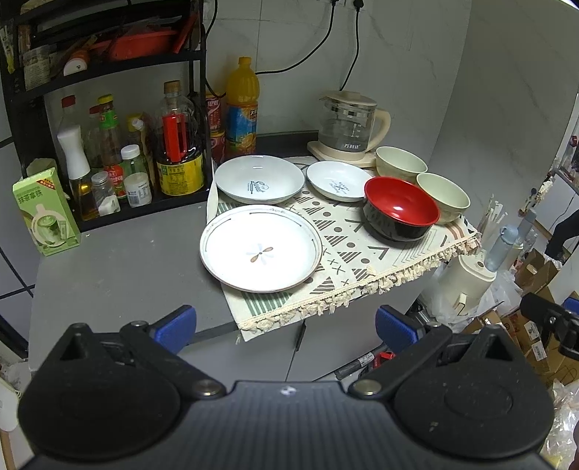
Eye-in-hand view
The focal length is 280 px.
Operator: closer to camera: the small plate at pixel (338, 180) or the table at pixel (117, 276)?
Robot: the table
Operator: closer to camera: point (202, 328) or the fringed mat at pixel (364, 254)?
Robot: point (202, 328)
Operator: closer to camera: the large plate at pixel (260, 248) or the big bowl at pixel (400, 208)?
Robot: the large plate
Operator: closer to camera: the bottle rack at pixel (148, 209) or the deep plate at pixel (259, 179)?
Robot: the bottle rack
